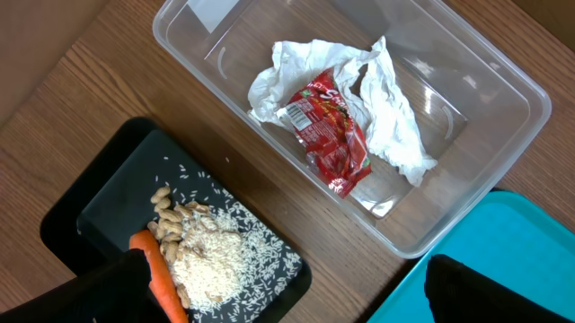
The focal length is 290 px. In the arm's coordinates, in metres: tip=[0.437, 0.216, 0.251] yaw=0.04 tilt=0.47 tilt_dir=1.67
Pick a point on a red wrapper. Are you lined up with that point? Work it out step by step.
Red wrapper: pixel (331, 137)
Going straight down, the gripper lands at: (293, 194)
Error right in the image ≈ 0.041 m
Error up in the image ≈ 0.064 m
Image right, in the arm's axes = (cos(yaw), sin(yaw)) = (cos(0.04), sin(0.04)) = (0.999, 0.040)
Image up, in the arm's axes = (-sin(yaw), cos(yaw)) = (-0.040, 0.999)
Move = error right · image right + error up · image up = 0.041 · (0.999, 0.040) + 0.064 · (-0.040, 0.999) = (0.038, 0.066) m
Target = tip + move = (0.437, 0.216) + (0.038, 0.066) = (0.475, 0.282) m
Distance to move = √(0.038² + 0.066²) = 0.076 m
Lined up (within 0.02 m)? 0.076 ≥ 0.02, so no
